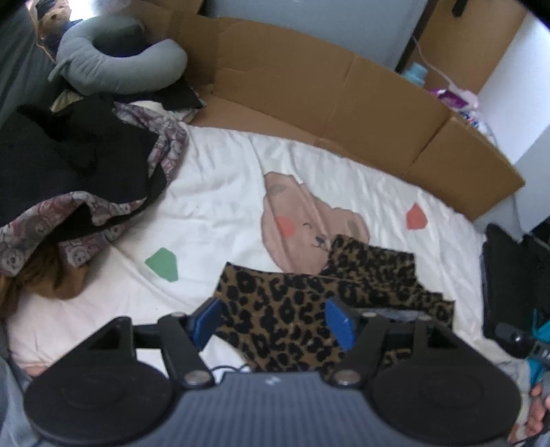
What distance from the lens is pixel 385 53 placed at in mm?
349

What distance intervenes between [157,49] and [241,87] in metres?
0.211

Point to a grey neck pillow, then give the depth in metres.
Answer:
(117, 65), 0.286 metres

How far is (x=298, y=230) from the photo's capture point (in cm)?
36.3

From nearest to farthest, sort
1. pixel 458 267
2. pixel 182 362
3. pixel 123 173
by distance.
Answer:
pixel 182 362, pixel 123 173, pixel 458 267

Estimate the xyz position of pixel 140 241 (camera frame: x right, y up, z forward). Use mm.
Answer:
(-180, 6, 308)

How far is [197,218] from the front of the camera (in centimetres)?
34.2

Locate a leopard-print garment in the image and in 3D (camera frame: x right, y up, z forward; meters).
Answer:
[292, 309], at (0.021, -0.073, 0.283)

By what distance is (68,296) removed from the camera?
0.794ft

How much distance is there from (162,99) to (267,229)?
1.048 feet

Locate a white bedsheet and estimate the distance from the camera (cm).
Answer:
(213, 206), 35.4 cm

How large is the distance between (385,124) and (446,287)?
33.3cm

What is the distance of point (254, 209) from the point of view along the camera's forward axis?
1.195ft

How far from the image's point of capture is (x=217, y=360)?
0.851 feet

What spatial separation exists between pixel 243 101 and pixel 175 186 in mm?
305

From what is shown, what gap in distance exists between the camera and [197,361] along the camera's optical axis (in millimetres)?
67

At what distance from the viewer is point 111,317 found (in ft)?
0.846

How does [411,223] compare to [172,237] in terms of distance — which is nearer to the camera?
[172,237]

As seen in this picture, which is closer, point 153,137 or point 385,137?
point 153,137

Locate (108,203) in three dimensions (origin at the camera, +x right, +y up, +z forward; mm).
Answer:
(-191, 49, 246)

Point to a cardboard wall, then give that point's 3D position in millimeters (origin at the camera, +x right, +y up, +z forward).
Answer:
[327, 93], at (105, 303, 431)
